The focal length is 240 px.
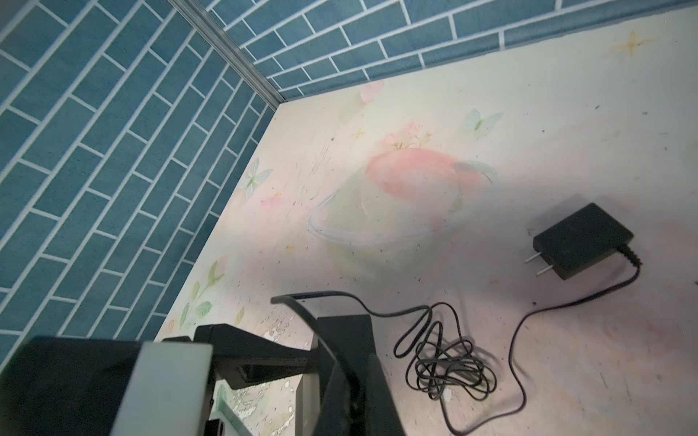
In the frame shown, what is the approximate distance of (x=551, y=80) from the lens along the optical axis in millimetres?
284

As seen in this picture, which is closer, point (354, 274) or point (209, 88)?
point (354, 274)

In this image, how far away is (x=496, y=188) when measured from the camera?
0.878ft

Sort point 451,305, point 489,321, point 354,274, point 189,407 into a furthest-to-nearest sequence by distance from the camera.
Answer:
point 354,274 → point 451,305 → point 489,321 → point 189,407

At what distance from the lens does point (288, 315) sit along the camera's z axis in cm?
35.1

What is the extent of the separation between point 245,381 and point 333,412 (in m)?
0.143

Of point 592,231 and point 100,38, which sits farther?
point 100,38

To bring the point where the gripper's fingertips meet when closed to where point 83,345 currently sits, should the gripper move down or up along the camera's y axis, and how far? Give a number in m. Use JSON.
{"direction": "up", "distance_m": 0.020}

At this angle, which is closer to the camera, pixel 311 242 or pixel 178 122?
pixel 311 242

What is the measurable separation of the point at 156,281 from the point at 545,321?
71.3cm

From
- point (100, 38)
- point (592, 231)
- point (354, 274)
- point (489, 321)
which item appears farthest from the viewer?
point (100, 38)

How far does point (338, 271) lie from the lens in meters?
0.336

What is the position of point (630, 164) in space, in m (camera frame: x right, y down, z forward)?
(0.241, -0.053, 0.214)

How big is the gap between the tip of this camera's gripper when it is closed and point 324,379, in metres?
0.025

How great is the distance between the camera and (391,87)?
1.424 ft

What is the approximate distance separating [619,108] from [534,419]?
0.275 meters

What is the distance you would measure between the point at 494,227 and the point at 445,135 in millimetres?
143

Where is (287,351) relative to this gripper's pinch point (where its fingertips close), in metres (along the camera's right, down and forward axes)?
(-0.044, 0.026, 0.070)

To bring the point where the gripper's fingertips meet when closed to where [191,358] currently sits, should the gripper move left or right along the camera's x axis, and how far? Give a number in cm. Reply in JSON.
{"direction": "left", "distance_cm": 5.2}

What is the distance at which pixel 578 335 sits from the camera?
189 mm

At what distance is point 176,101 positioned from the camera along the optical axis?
0.540 m

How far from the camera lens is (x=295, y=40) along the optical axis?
0.509 meters

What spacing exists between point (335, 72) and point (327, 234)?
375 millimetres

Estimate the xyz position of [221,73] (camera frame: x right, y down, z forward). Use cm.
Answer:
(-32.8, -35.6, 60.0)

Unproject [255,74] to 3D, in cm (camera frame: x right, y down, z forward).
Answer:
(-25.9, -37.6, 63.8)

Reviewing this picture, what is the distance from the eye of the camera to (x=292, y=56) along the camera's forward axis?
1.804 feet

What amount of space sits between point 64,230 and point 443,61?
2.368 feet
